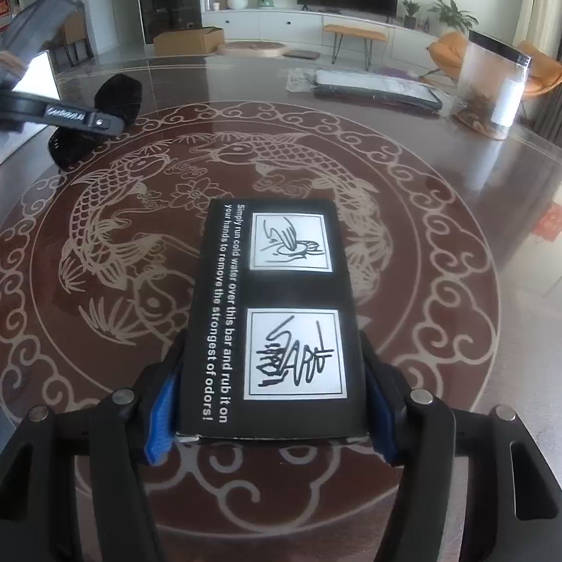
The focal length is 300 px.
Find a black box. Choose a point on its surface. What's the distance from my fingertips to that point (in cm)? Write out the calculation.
Where the fingertips would meet: at (271, 342), depth ≈ 12.9 cm
Black box: at (273, 357), depth ≈ 8.9 cm
Forward = object depth - fingertip depth = 8.9 - 12.9 = -4.0 cm
Right of the fingertips ≈ 0.0 cm
Down from the fingertips ≈ -0.7 cm
Distance = √(forward² + right² + down²) = √((-4.0)² + 0.0² + (-0.7)²) = 4.1 cm
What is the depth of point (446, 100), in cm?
29.4
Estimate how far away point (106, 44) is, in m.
3.021
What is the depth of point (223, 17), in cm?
219.3
